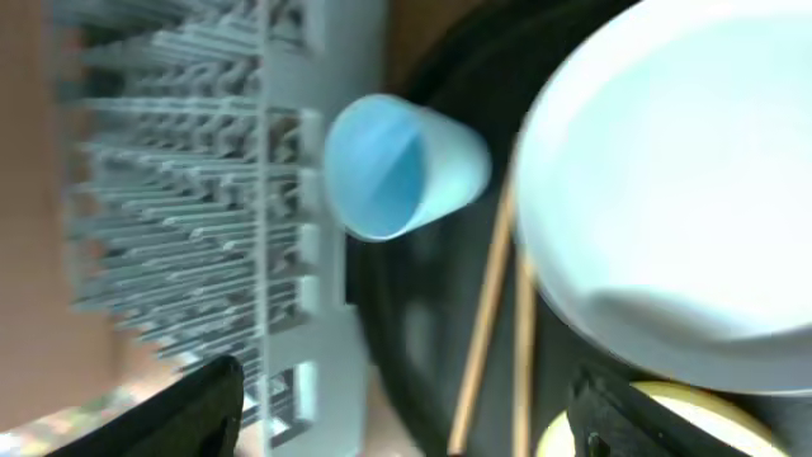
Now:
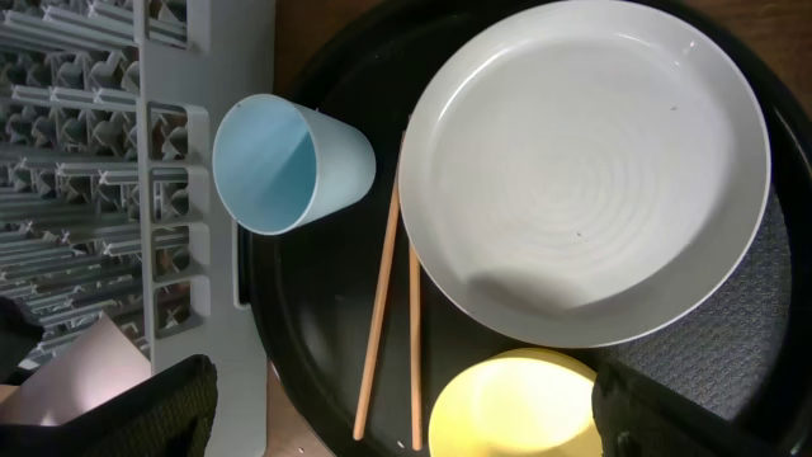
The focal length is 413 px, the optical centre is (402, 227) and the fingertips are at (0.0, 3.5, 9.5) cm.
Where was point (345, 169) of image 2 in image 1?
[457, 171]
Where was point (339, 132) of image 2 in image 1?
[452, 131]
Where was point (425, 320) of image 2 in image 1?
[539, 338]
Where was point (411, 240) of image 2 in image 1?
[526, 249]
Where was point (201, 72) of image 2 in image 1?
[315, 75]
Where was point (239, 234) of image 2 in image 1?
[347, 235]
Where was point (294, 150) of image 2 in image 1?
[404, 152]
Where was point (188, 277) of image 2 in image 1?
[298, 276]
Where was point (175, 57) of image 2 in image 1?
[293, 62]
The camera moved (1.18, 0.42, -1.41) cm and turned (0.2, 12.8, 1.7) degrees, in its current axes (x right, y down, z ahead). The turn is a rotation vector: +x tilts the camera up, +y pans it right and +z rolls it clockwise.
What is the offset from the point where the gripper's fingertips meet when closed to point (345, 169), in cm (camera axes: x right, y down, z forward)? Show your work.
Match in image 1: (457, 171)
Lens distortion: small
Without the rotation = (457, 171) rotated by (-0.2, -12.8, -1.7) degrees = (363, 172)
Disparity in x = 363 - 345 = 18 px
Pixels from centre = 363 - 402 = -39 px
Depth = (focal length * move right - pixels from centre * move ahead) / disparity = (413 * 1.18 - (-39) * (-1.41)) / 18 = (487.34 - 54.99) / 18 = 432.35 / 18 = 24.0 cm
Right of the camera = (x - centre x) * depth / focal length = (345 - 402) * 24.0 / 413 = -3.3 cm
Down from the camera = (y - centre y) * depth / focal length = (169 - 227) * 24.0 / 413 = -3.4 cm
Offset = (right, down, depth) - fingertips = (-3.3, -3.4, 24.0) - (0.0, 3.5, 9.5) = (-3.3, -6.9, 14.5) cm
Between the fingers? no
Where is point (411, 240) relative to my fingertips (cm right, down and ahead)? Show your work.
Match in image 1: (526, 249)
Lens distortion: small
Without the rotation = (526, 249) rotated by (-0.2, -12.8, -1.7) degrees = (431, 247)
Disparity in x = 431 - 411 = 20 px
Pixels from centre = 431 - 402 = 29 px
Depth = (focal length * move right - pixels from centre * move ahead) / disparity = (413 * 1.18 - 29 * (-1.41)) / 20 = (487.34 - (-40.89)) / 20 = 528.23 / 20 = 26.4 cm
Right of the camera = (x - centre x) * depth / focal length = (411 - 402) * 26.4 / 413 = 0.6 cm
Down from the camera = (y - centre y) * depth / focal length = (240 - 227) * 26.4 / 413 = 0.8 cm
Offset = (right, down, depth) - fingertips = (0.6, 0.8, 26.4) - (0.0, 3.5, 9.5) = (0.6, -2.7, 16.9) cm
Between the fingers? no
